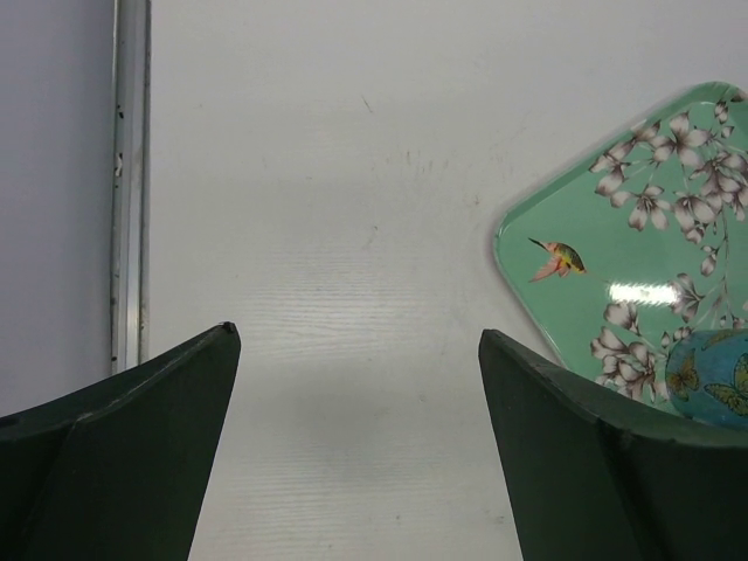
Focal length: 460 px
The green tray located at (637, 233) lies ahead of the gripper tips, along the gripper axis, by 22.8 cm.
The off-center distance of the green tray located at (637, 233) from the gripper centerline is 24.8 cm to the right.
